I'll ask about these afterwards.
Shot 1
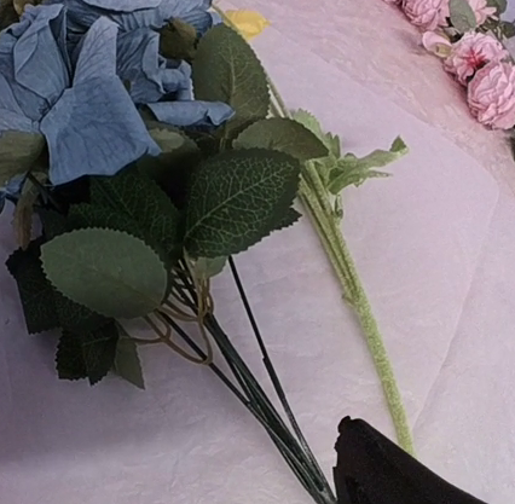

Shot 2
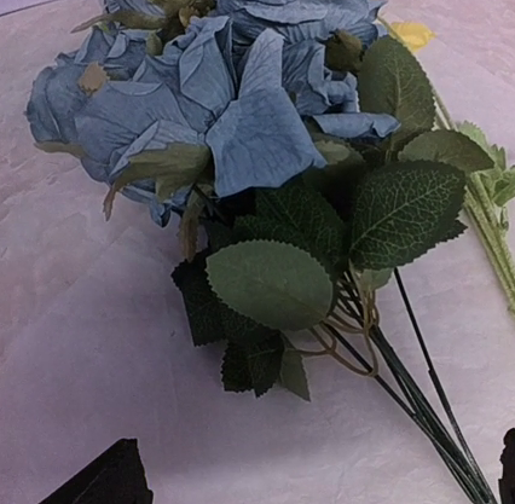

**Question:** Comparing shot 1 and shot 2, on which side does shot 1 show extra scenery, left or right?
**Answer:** right

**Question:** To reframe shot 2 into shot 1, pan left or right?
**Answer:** right

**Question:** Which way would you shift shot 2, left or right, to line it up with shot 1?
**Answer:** left

